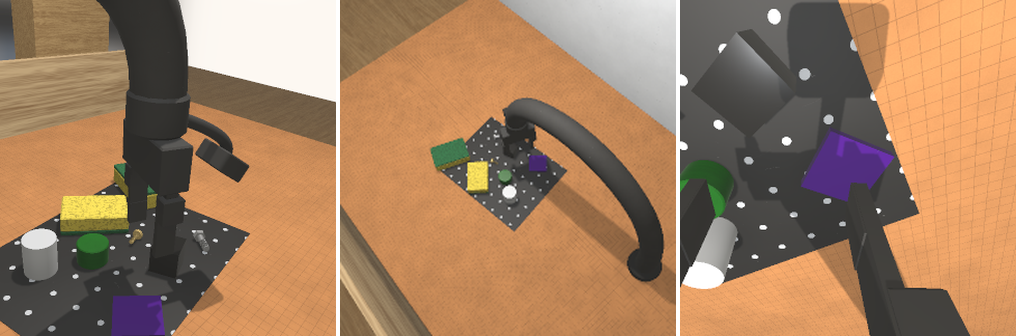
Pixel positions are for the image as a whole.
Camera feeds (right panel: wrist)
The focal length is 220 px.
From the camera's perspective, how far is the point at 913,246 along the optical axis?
0.882 ft

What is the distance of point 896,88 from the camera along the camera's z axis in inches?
6.22

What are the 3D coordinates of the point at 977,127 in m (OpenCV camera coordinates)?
(0.094, -0.032, 0.190)

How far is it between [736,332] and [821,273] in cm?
21.5

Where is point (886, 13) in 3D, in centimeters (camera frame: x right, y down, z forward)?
(2.0, -9.0, 13.1)

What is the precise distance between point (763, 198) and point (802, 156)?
0.06m

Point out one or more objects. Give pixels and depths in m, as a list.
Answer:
- block (746, 83): 0.100 m
- cylinder (713, 256): 0.165 m
- tile (844, 164): 0.177 m

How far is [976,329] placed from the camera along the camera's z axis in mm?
434

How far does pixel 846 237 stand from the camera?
24.0 cm

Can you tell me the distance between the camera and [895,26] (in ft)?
0.45

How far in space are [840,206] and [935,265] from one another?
0.16 m

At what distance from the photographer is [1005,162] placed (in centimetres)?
21.7

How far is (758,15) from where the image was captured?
0.11 metres

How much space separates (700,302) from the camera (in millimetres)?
276
